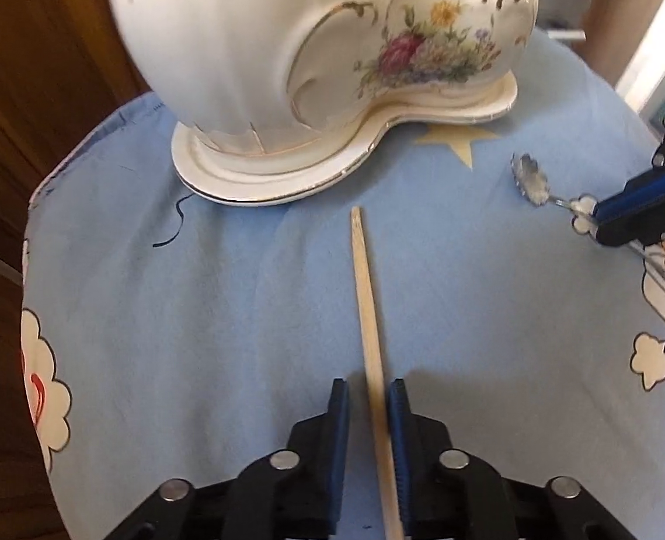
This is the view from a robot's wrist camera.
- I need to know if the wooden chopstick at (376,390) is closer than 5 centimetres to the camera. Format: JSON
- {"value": false}
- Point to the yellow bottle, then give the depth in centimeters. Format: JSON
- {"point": null, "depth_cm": null}
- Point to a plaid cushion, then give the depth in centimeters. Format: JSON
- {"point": null, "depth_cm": null}
